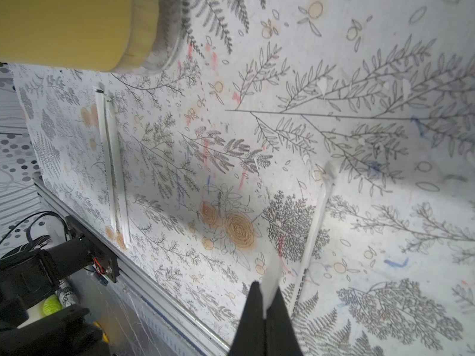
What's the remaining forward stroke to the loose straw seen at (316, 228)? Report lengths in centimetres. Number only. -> 5.5
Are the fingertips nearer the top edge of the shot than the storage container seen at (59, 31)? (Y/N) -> N
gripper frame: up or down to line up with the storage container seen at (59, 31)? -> up
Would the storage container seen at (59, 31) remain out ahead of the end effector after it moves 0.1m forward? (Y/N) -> N
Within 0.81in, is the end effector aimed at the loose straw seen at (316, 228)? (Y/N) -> N
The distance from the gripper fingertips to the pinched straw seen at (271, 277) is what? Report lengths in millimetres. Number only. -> 8
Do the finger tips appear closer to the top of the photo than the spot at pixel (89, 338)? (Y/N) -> Y
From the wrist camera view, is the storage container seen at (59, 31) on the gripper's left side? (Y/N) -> Y
